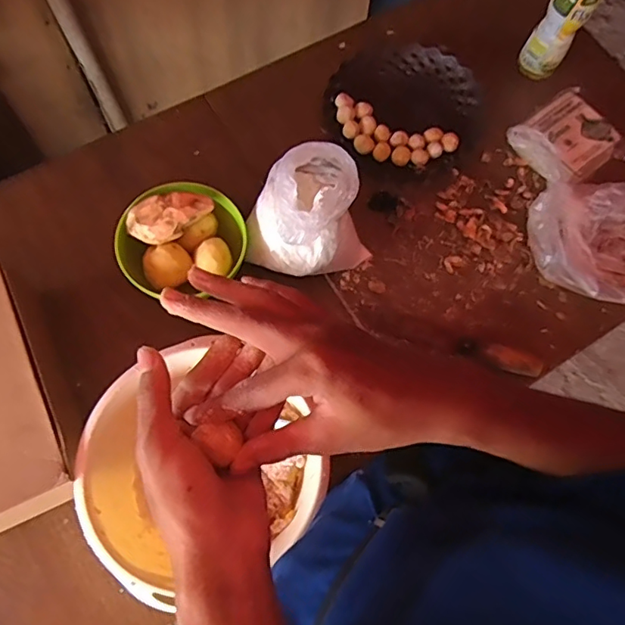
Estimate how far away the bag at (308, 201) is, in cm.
64.6
